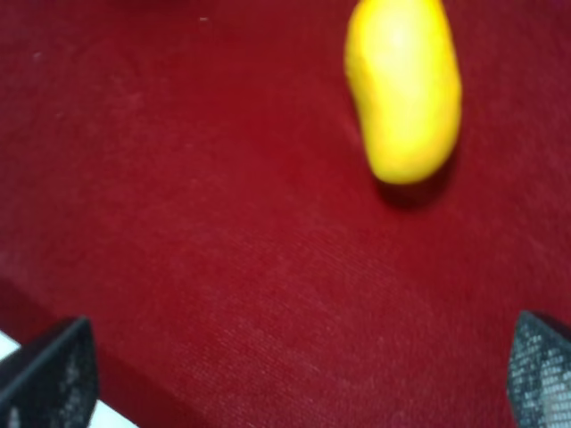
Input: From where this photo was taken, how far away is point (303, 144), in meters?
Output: 0.339 meters
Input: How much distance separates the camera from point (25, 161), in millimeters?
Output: 326 millimeters
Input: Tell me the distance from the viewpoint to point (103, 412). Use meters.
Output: 0.318 meters
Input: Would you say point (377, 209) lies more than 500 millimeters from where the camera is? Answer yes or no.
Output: No
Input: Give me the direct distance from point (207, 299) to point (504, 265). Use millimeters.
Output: 188 millimeters
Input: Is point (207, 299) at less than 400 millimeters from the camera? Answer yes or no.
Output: Yes
